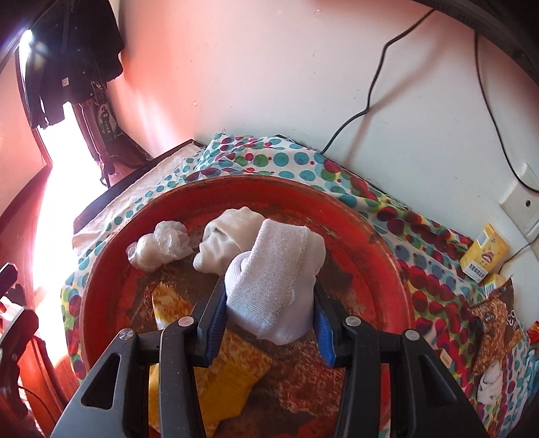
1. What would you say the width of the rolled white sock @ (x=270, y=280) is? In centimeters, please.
4.4 centimeters or so.
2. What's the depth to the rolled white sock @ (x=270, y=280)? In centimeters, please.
Roughly 8.6 centimeters from the viewpoint.
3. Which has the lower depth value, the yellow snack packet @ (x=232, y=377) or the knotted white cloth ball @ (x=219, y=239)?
Going with the yellow snack packet.
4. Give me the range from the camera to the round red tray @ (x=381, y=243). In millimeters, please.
It's about 195 millimeters away.
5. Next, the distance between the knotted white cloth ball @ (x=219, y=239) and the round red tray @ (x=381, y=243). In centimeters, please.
I get 16.2 centimeters.
